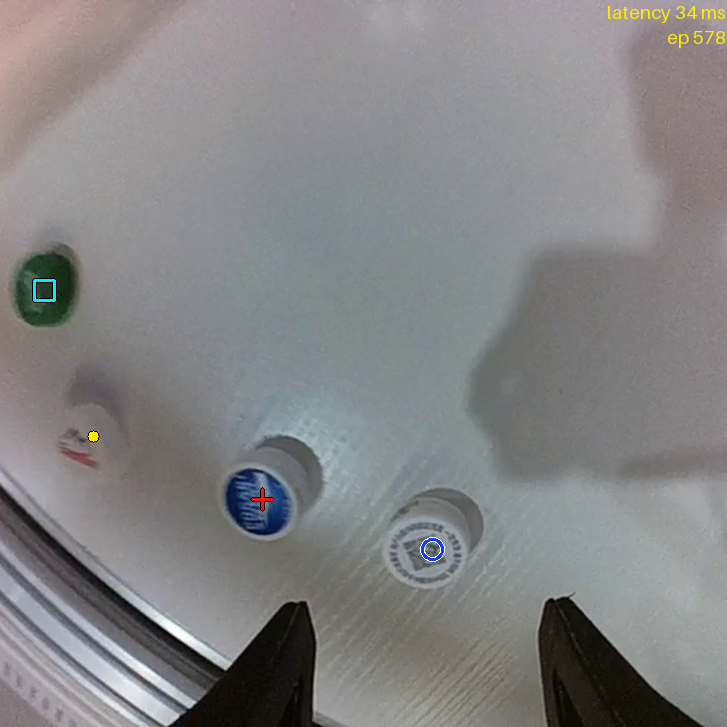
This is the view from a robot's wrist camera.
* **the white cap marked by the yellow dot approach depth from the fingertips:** 3.2in
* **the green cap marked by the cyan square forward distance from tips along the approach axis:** 3.9in
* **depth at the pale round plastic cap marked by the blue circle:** 6.7in
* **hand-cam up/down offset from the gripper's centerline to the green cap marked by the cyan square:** 1.7in up
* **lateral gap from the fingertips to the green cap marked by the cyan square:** 5.8in to the left
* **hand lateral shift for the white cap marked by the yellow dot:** 5.0in to the left
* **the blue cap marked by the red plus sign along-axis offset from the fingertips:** 2.6in
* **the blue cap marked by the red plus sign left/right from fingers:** 2.1in to the left
